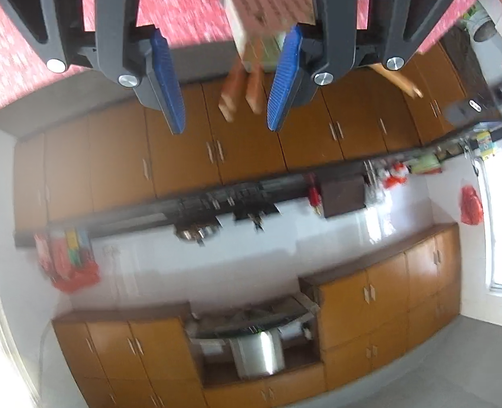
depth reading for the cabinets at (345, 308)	1.6 m
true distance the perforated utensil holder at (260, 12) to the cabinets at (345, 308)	1.8 m
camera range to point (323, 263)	2.0 m
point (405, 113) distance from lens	1.6 m
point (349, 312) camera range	1.6 m
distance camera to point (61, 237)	1.4 m
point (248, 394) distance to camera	1.5 m
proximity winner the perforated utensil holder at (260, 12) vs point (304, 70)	point (304, 70)
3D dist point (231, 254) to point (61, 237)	1.3 m
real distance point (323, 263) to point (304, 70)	2.1 m
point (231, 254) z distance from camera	1.9 m
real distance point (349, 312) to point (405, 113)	1.5 m
